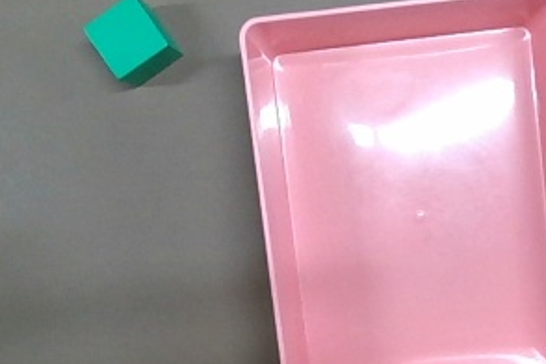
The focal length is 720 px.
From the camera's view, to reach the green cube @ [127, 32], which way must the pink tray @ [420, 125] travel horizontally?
Left.
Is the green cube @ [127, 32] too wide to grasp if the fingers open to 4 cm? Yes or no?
Yes.
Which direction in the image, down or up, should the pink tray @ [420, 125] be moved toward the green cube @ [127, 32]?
Up.
